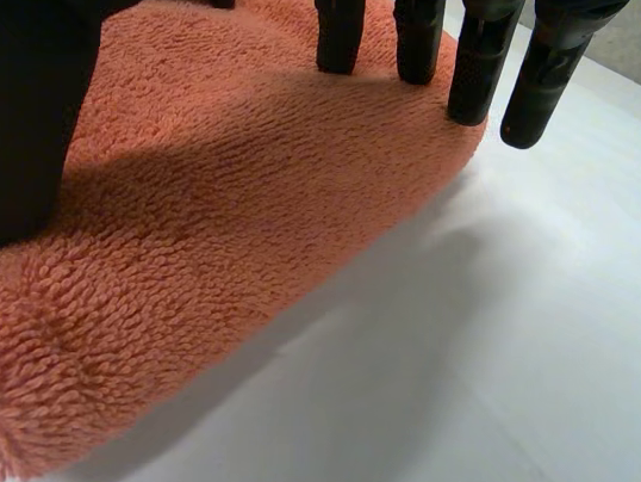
Taking depth into account, the point at (554, 143) and the point at (608, 133) are 86 mm apart.
From the point at (584, 260) to the point at (633, 236) it is 51 mm.
The point at (626, 94) lies at a distance from the point at (618, 348) of about 412 mm.
